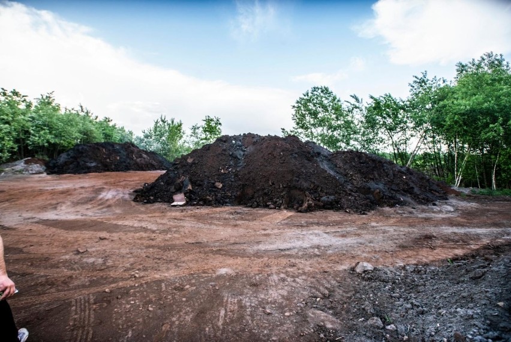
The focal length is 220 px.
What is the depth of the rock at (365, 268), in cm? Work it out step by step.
Edges: (353, 270), (372, 265)
True size ≈ 32.1 cm
Size in pixels = √((372 − 353)² + (270 − 265)²) = 20 px
Distance from the camera = focal length × true size ÷ size in pixels = 220 × 32.1 ÷ 20 = 353.1 cm
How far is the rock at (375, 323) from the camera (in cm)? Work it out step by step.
Edges: (367, 320), (383, 326)
True size ≈ 18.8 cm
Size in pixels = √((383 − 367)² + (326 − 320)²) = 17 px
Distance from the camera = focal length × true size ÷ size in pixels = 220 × 18.8 ÷ 17 = 243.3 cm
